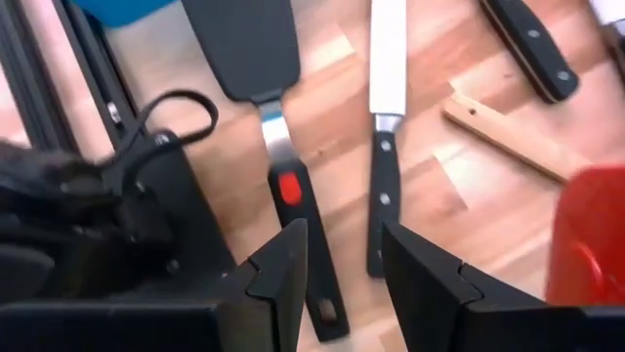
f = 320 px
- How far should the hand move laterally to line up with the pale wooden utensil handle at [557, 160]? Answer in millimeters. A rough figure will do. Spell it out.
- Right one hundred sixty-three millimetres.
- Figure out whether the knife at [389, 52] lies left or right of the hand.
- Right.
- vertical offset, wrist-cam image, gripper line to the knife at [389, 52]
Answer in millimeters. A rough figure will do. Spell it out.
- Up sixty-four millimetres.
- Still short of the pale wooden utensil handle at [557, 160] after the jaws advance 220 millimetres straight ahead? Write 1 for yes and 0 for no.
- 0
